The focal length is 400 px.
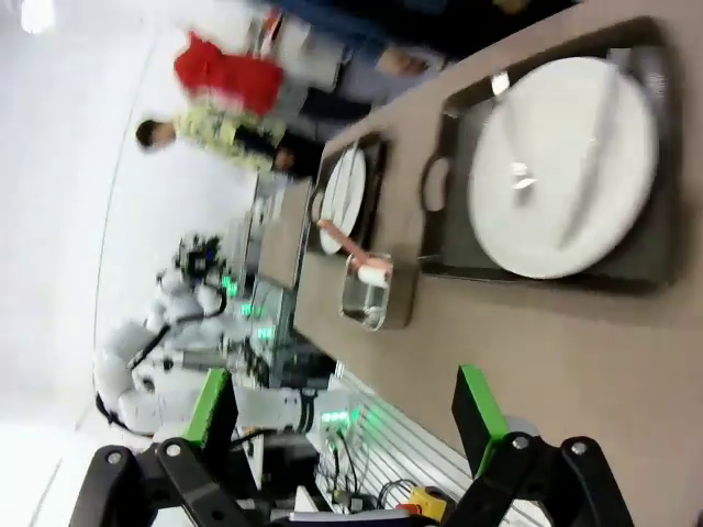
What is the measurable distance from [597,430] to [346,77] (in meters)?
4.257

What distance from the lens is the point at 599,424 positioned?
308mm

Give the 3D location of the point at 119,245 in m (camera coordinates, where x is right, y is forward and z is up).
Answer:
(-2.819, 4.245, 0.308)

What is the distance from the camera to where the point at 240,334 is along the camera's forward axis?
7.201 feet

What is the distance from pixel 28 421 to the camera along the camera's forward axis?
378.1cm

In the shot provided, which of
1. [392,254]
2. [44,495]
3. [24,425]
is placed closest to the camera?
[392,254]

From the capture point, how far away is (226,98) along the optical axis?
2.764 metres

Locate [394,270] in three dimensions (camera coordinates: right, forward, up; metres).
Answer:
(0.066, 0.624, 0.000)

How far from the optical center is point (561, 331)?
374 mm

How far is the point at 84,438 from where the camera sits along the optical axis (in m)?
3.819

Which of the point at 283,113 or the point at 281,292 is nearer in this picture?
the point at 281,292

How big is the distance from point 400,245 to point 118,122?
4.676 metres

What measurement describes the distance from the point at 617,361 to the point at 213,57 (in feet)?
9.533

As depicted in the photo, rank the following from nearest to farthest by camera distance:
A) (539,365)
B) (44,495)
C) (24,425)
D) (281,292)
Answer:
1. (539,365)
2. (281,292)
3. (44,495)
4. (24,425)

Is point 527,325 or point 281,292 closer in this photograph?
point 527,325

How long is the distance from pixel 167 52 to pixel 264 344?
157.37 inches

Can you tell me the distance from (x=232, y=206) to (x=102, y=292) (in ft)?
6.453

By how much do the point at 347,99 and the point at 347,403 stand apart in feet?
8.959

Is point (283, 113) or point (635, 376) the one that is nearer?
point (635, 376)

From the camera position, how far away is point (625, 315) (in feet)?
1.005

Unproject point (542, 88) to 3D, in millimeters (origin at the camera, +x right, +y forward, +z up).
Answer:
(234, 418, 225)

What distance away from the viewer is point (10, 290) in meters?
3.550

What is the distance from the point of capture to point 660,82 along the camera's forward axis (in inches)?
10.85
